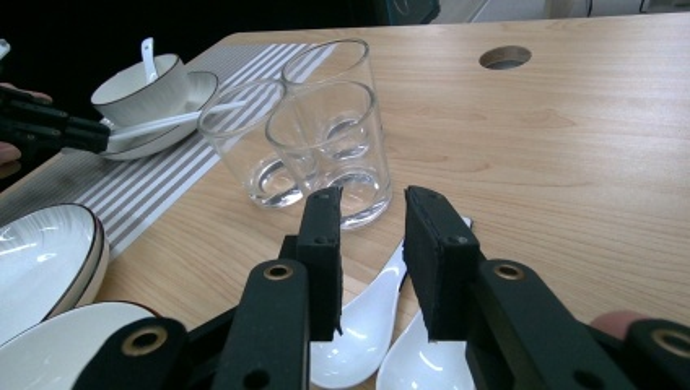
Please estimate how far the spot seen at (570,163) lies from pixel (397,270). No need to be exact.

148 mm

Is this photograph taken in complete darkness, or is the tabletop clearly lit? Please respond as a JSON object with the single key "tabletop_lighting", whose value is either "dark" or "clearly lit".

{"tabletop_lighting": "clearly lit"}

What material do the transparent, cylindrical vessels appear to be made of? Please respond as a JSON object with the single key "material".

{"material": "glass"}

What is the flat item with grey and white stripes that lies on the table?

It appears to be a striped placemat or table runner.

